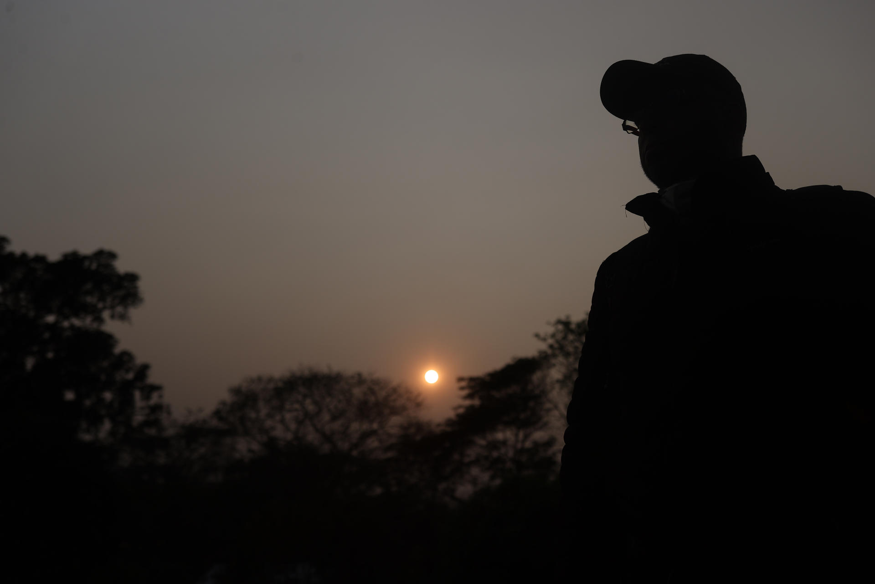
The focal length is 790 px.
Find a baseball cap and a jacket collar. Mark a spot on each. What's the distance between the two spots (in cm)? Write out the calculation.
Baseball cap: pixel (669, 83), depth ~ 145.9 cm
Jacket collar: pixel (704, 194), depth ~ 122.0 cm
Difference in the image plane ~ 23.2 cm
Depth difference = 145.9 - 122.0 = 23.9 cm
Straight-line distance = sqrt(difference in the image plane**2 + depth difference**2) = sqrt(23.2**2 + 23.9**2) = 33.3 cm
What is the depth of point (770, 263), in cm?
114.2
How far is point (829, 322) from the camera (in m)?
1.072
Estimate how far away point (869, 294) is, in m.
1.074
